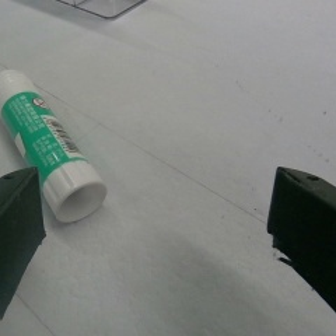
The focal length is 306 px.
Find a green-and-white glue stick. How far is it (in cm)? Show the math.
Pixel: (45, 156)
Opposite edges: (23, 156), (65, 131)
Size in the image = √((65 − 23)² + (156 − 131)²) = 49 px
Physical size ≈ 2.3 cm
Depth = focal length × physical size / size in the image = 306 × 2.3 / 49 = 14.4 cm
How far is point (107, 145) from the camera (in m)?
0.17
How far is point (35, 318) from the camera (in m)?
0.12
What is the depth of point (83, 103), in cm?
19.5
